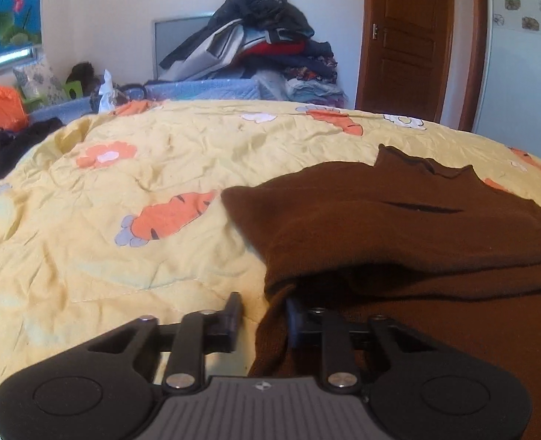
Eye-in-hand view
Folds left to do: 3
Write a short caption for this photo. Gripper facing a brown garment on a bed
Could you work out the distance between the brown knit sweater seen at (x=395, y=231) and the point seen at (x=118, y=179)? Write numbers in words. Twenty-eight centimetres.
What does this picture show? A brown garment lies partly folded on a bed with a pale yellow floral cover, with black gripper fingers in front and a pile of clothes and a wooden door in the background.
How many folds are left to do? 3 folds
